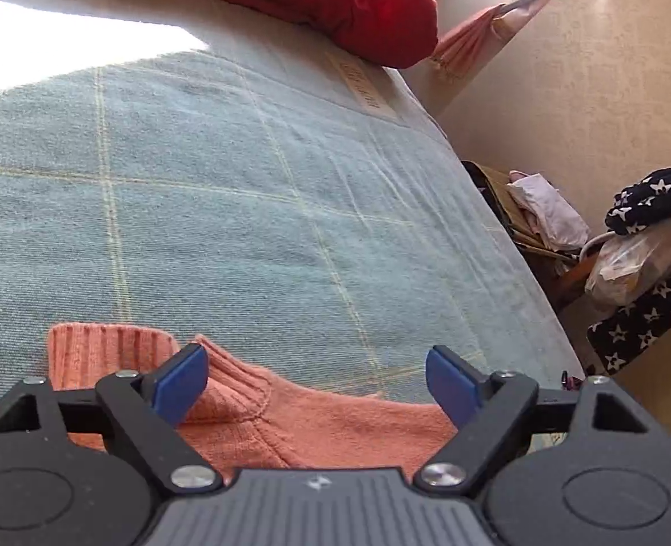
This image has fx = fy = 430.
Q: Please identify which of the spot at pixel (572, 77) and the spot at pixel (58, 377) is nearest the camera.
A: the spot at pixel (58, 377)
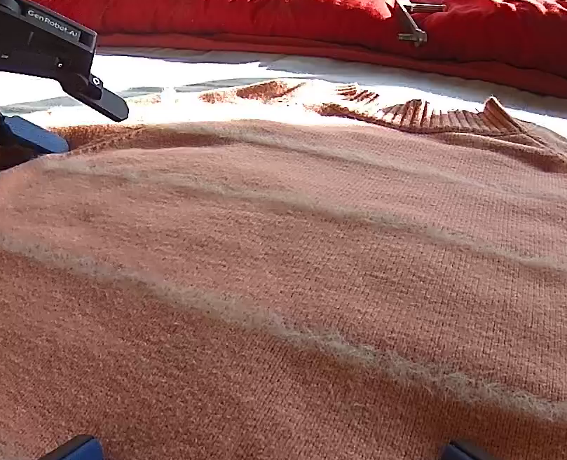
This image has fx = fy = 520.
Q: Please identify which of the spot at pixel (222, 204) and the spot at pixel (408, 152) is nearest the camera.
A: the spot at pixel (222, 204)
